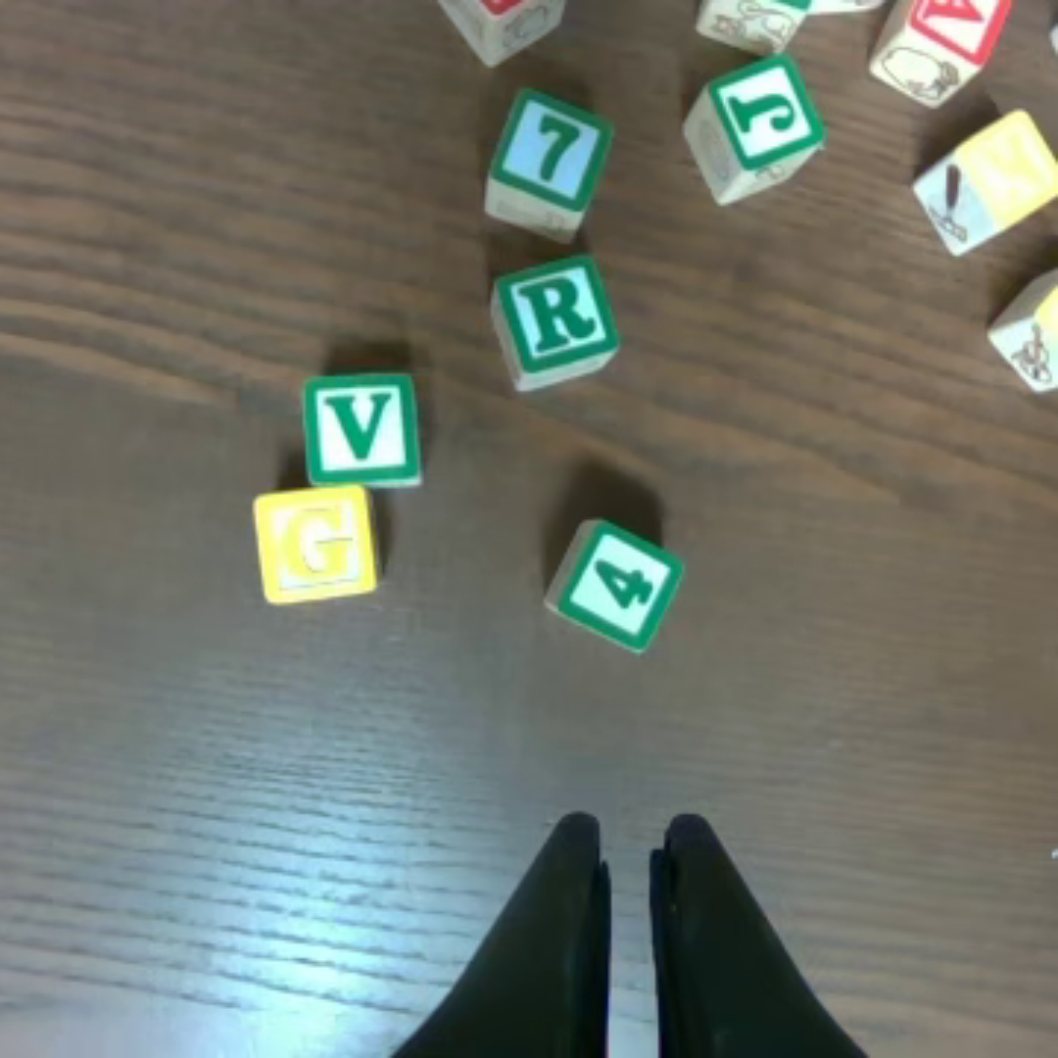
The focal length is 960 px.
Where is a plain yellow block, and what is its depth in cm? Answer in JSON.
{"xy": [312, 518], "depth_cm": 26.4}
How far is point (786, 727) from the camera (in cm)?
32.1
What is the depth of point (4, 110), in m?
0.28
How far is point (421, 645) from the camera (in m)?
0.30
